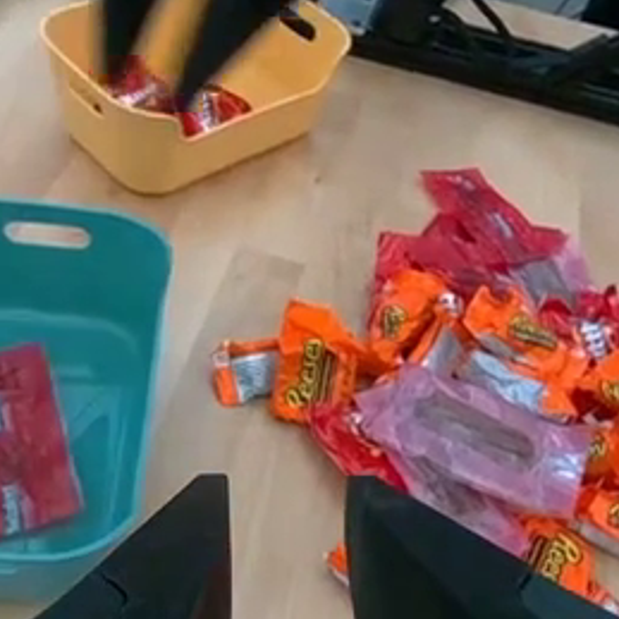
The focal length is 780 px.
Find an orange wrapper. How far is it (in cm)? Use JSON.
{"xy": [321, 347], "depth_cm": 43.5}
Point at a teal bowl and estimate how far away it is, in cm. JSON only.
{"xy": [8, 273], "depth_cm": 45.1}
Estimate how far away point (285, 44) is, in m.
0.627
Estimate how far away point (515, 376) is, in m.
0.450
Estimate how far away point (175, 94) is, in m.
0.275
